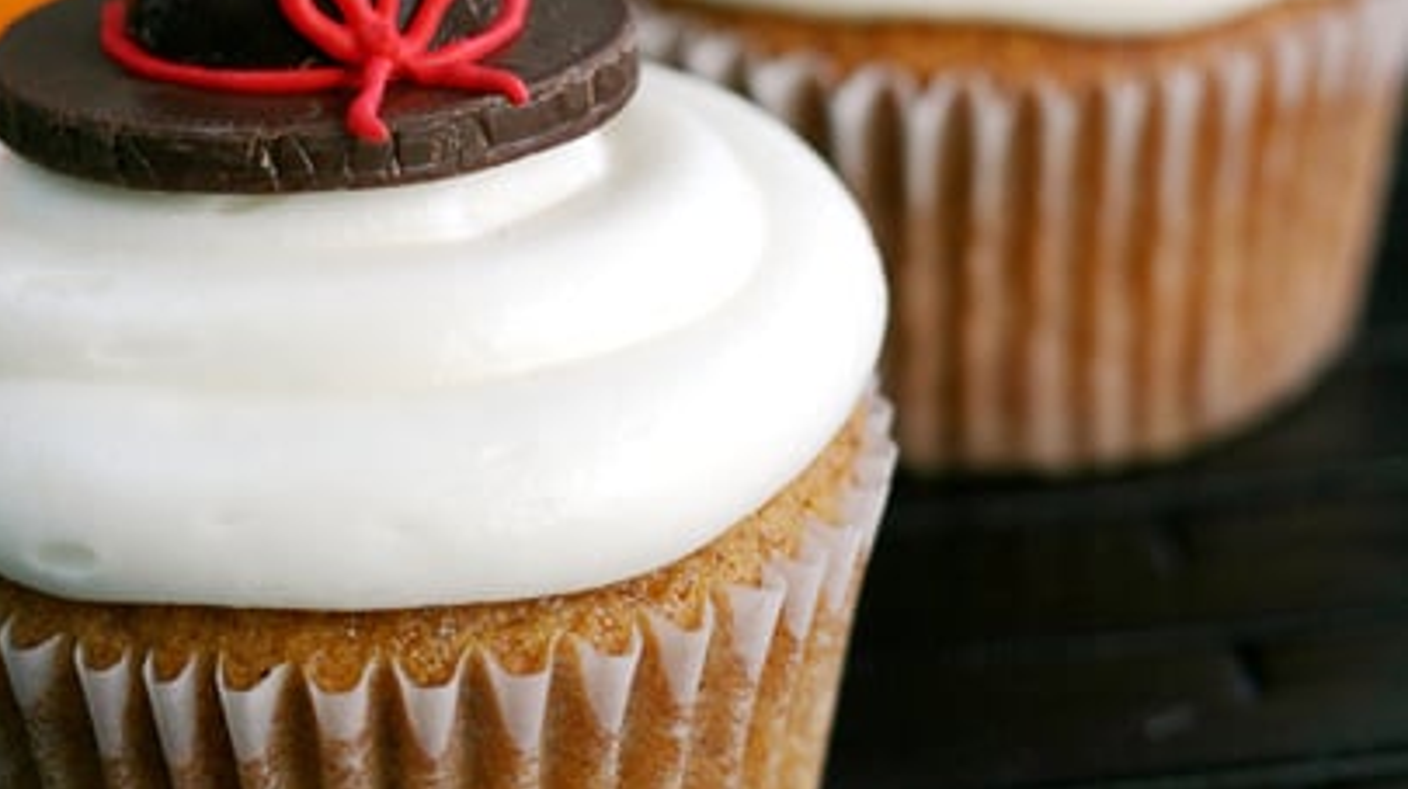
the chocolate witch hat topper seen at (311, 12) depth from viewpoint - 14.1 inches
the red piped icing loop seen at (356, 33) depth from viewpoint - 14.1 inches
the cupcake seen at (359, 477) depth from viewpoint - 13.8 inches
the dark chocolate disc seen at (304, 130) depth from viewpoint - 14.1 inches
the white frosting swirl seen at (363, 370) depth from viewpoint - 14.0 inches
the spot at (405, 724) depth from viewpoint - 14.2 inches
